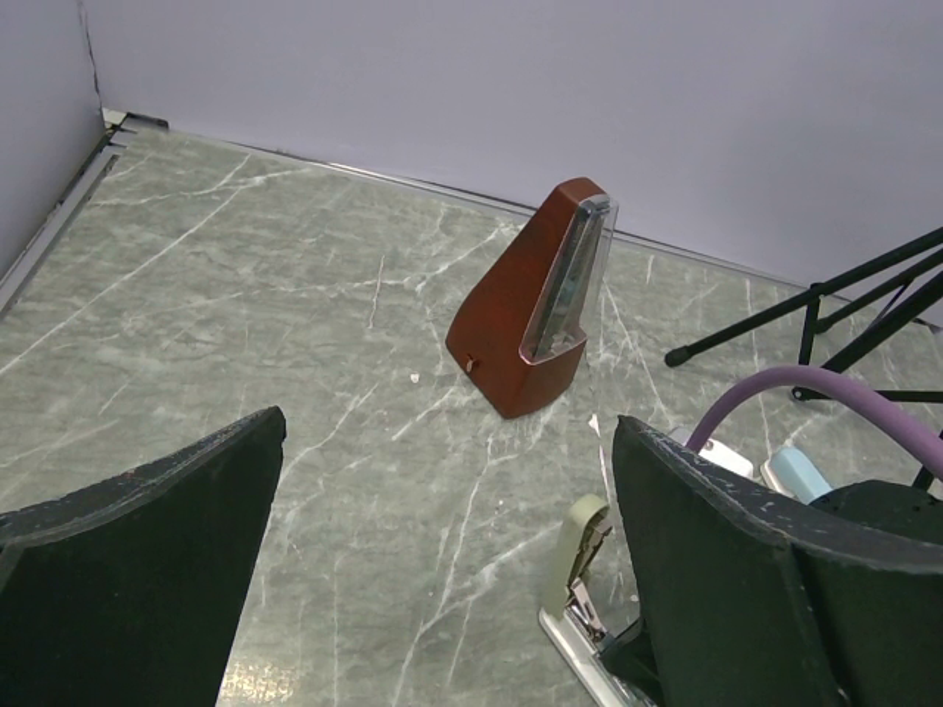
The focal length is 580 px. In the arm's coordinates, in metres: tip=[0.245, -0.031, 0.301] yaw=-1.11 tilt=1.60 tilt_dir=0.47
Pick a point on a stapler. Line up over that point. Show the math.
Stapler: at (579, 572)
Where the gripper would land: (318, 675)
Offset right in the picture ≈ 0.160 m
Offset up in the picture ≈ 0.067 m
Picture right, in the arm's axes = (cos(yaw), sin(yaw)) = (cos(-1.11), sin(-1.11)) = (0.445, -0.896)
Picture up, in the arm's axes = (-sin(yaw), cos(yaw)) = (0.896, 0.445)
Move = offset right · picture right + offset up · picture up = 0.160 · (0.445, -0.896) + 0.067 · (0.896, 0.445) = (0.131, -0.114) m
Goal = tip + move = (0.245, -0.031) + (0.131, -0.114) = (0.376, -0.145) m
Length of the move = √(0.131² + (-0.114)²) = 0.174 m
Lined up already (within 0.02 m)? 0.174 ≥ 0.02, so no
